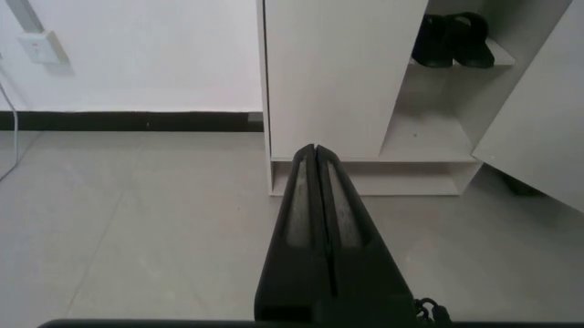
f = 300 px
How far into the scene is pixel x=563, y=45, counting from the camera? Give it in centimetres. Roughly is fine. 48 cm
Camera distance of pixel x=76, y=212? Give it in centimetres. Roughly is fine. 72 cm
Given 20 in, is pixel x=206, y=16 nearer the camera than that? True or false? false
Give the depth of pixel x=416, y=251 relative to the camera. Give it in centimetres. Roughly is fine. 66 cm
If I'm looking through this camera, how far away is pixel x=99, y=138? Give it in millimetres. 881 mm
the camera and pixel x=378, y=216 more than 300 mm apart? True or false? true
